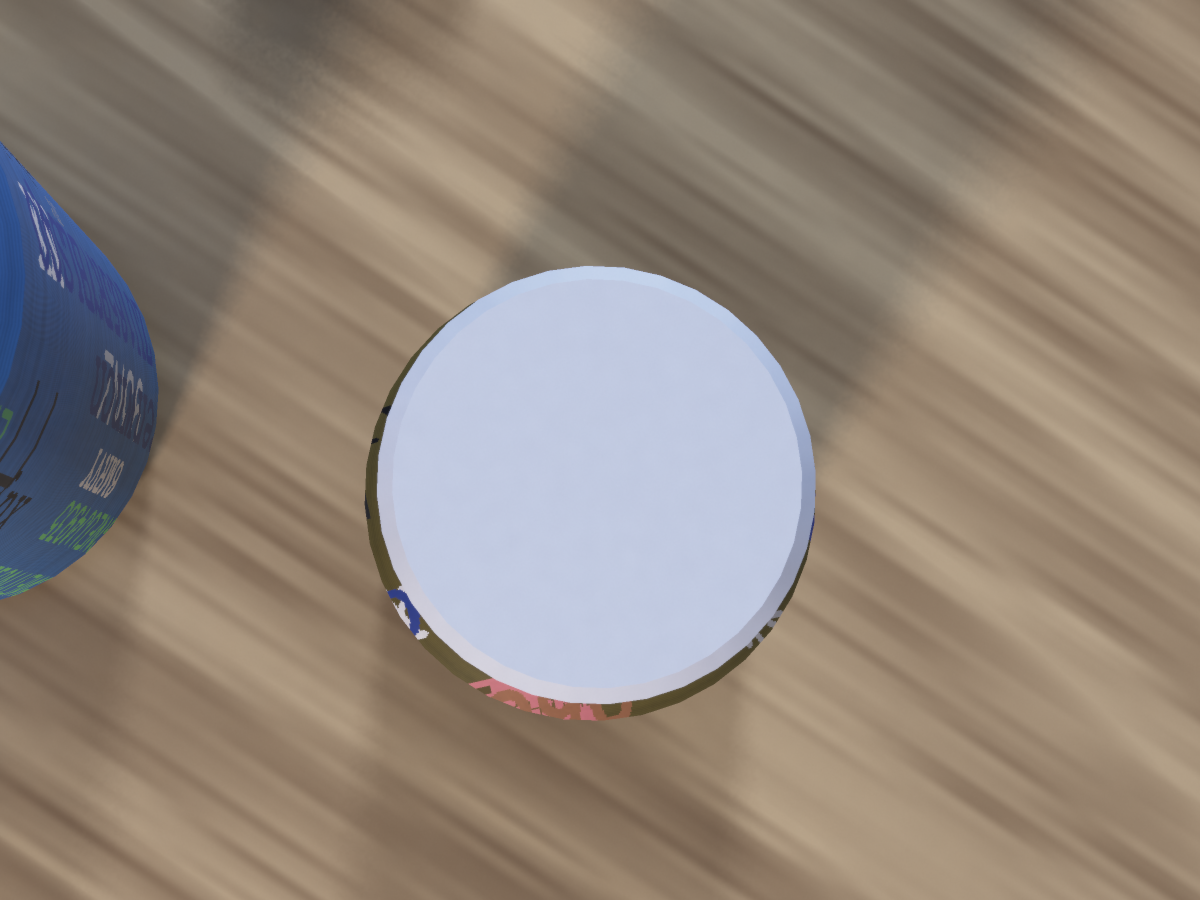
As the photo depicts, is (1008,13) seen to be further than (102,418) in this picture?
Yes

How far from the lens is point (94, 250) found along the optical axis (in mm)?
368

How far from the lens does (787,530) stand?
30.8 centimetres

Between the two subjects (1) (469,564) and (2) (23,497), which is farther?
(2) (23,497)

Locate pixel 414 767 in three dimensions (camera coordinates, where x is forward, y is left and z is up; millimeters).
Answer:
(405, 31, -52)

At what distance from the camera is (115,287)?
373 millimetres

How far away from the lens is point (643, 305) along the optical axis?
31.0cm

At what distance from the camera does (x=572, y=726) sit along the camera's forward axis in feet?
1.334

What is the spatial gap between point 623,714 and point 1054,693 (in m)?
0.113

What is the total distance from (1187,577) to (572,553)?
14.9 cm

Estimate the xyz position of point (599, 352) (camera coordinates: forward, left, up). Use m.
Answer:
(0.309, 0.000, 0.012)

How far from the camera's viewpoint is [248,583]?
0.406 m

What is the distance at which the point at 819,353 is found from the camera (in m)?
0.414

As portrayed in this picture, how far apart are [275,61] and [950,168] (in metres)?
0.116

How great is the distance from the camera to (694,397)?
309 millimetres
